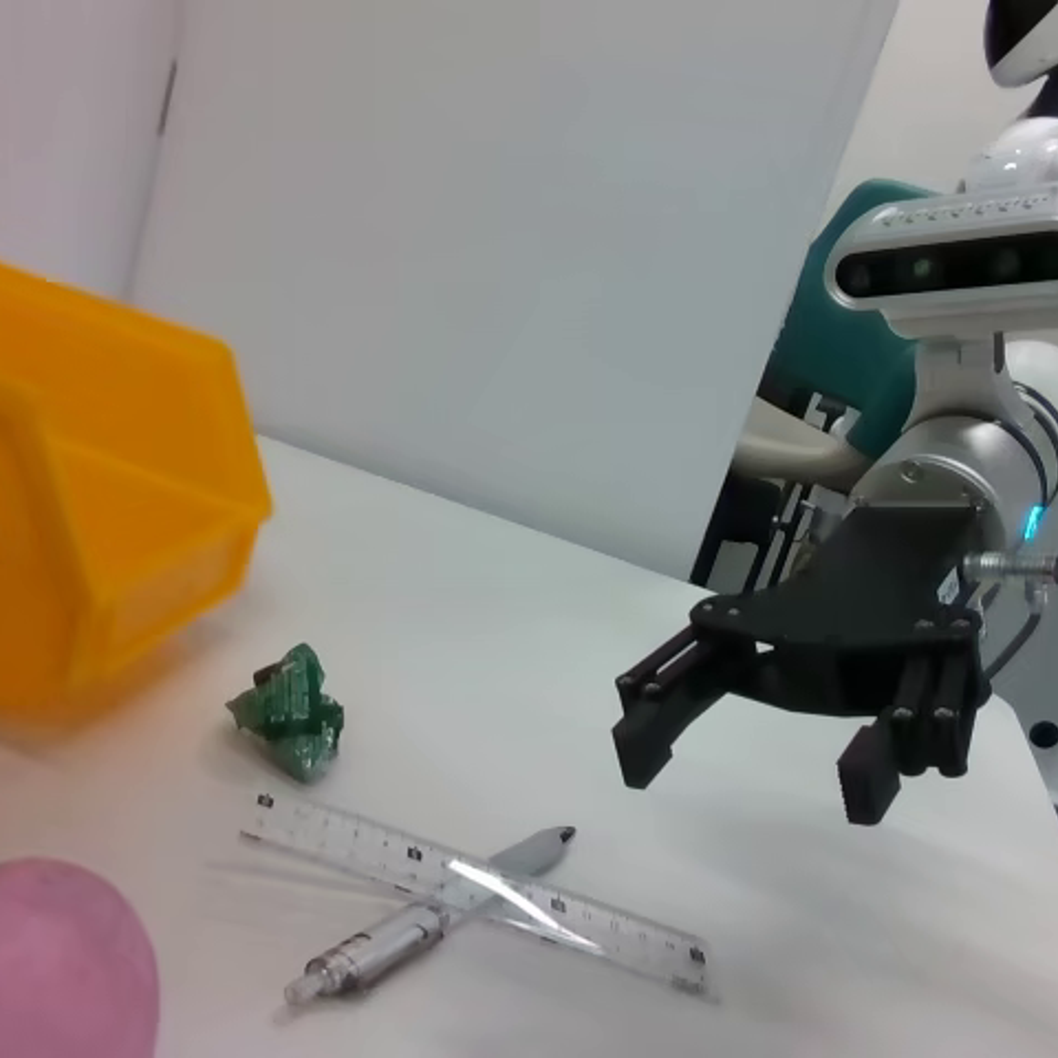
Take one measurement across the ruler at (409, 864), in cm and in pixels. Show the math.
Actual size ≈ 16.1 cm
Edges: (247, 807), (706, 969)
Size in pixels = √((706 - 247)² + (969 - 807)²) = 487 px
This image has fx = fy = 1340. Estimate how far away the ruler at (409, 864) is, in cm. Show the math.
Distance = focal length · actual size / size in pixels = 1340 · 16.1 / 487 = 44.3 cm
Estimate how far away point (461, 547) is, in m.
0.766
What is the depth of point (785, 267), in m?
0.806
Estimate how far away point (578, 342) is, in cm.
83.6
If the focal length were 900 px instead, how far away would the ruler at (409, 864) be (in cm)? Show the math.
Distance = focal length · actual size / size in pixels = 900 · 16.1 / 487 = 29.8 cm
